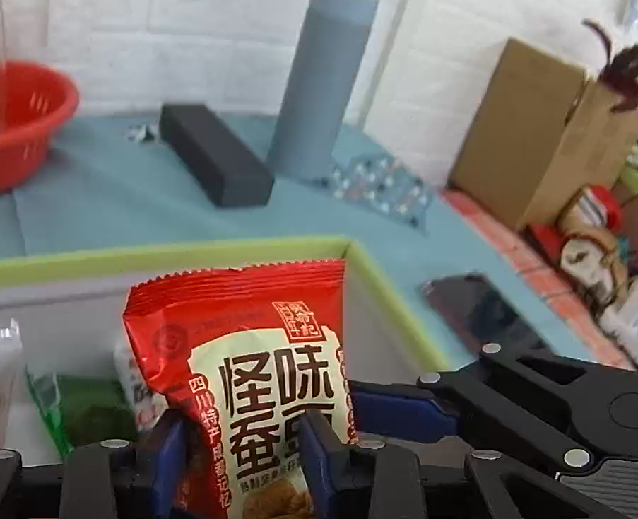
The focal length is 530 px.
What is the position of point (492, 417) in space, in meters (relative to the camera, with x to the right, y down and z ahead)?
(0.052, 0.045, 0.143)

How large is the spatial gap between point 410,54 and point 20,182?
0.501 meters

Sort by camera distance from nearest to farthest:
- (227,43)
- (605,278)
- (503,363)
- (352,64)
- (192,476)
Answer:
1. (192,476)
2. (503,363)
3. (352,64)
4. (227,43)
5. (605,278)

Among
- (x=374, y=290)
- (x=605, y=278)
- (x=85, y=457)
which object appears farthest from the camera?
(x=605, y=278)

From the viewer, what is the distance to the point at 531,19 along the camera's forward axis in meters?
0.705

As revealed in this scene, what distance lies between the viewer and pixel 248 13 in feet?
1.680

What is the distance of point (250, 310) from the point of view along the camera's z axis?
0.156 metres

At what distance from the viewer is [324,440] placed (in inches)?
4.67

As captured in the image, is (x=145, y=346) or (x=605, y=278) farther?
(x=605, y=278)

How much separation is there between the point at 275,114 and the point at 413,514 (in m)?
0.573

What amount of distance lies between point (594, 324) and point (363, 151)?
14.88 inches

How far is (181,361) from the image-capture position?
138mm

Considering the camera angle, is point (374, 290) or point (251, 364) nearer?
point (251, 364)

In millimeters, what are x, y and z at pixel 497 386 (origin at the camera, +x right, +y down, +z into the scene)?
(61, 42, 168)

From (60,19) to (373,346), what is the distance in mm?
414

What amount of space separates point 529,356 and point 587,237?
63.9 cm

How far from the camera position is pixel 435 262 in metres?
0.452

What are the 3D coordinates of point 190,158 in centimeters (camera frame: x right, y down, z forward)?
(-11.1, -9.0, 44.8)

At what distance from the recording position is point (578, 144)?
68.6 centimetres

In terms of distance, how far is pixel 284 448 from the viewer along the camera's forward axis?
0.467 ft

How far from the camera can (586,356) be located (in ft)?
1.356

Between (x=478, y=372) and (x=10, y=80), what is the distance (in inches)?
17.48

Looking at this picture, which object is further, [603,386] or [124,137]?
[124,137]
